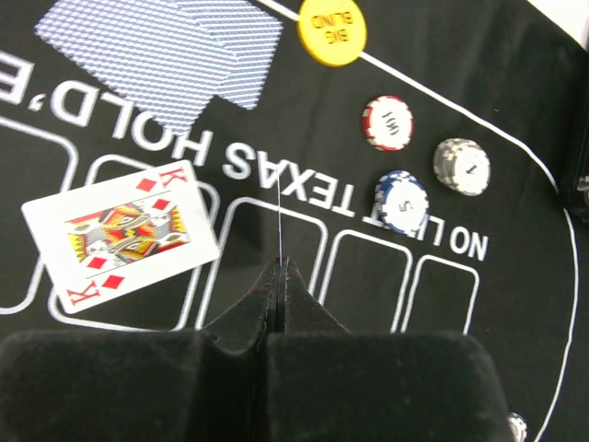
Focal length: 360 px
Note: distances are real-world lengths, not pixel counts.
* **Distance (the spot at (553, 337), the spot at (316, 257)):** 0.289m
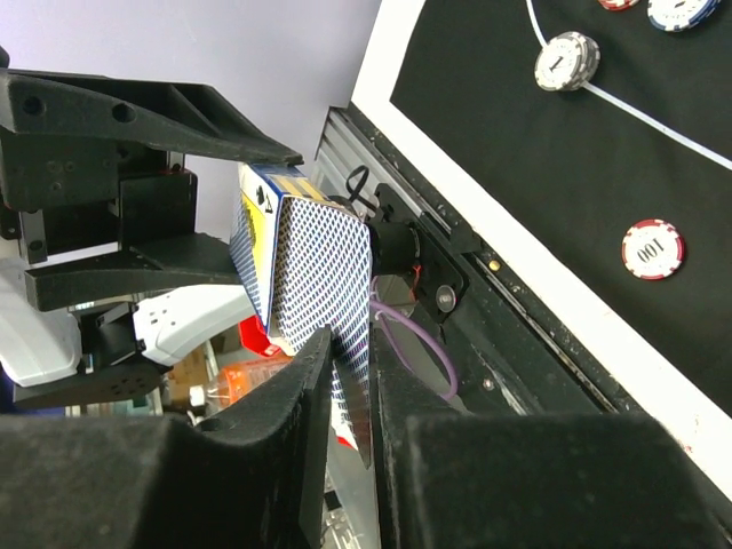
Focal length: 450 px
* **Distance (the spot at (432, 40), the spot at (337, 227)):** 0.438m
